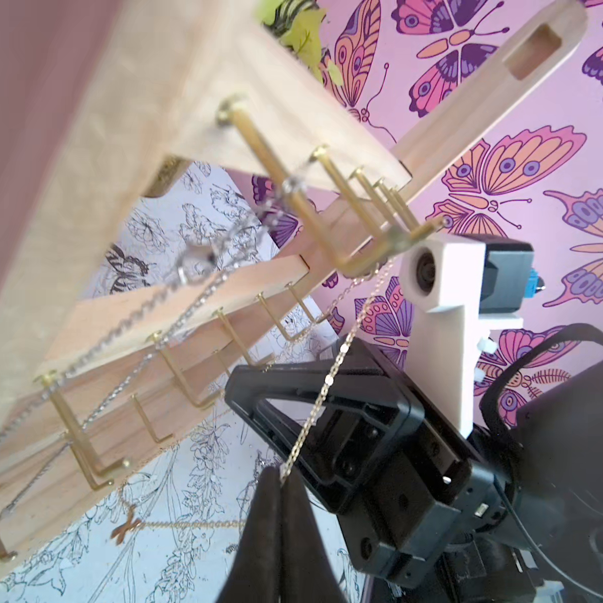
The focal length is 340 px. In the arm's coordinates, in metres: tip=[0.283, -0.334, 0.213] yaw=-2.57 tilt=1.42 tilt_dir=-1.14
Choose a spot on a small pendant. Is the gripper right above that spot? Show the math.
Small pendant: pixel (129, 527)
Where the gripper would land: below the image
Error right in the image ≈ 0.039 m
Error up in the image ≈ 0.050 m
Image right, in the arm's axes = (cos(yaw), sin(yaw)) = (cos(-2.57), sin(-2.57)) = (-0.841, -0.541)
Image up, in the arm's axes = (-sin(yaw), cos(yaw)) = (0.541, -0.841)
Move = error right × image right + error up × image up = 0.039 × (-0.841, -0.541) + 0.050 × (0.541, -0.841) = (-0.006, -0.063) m
Goal = tip + move = (0.283, -0.334) + (-0.006, -0.063) = (0.277, -0.397) m
Distance to move = √((-0.006)² + (-0.063)²) = 0.063 m
Lined up (within 0.02 m)? 0.063 ≥ 0.02, so no
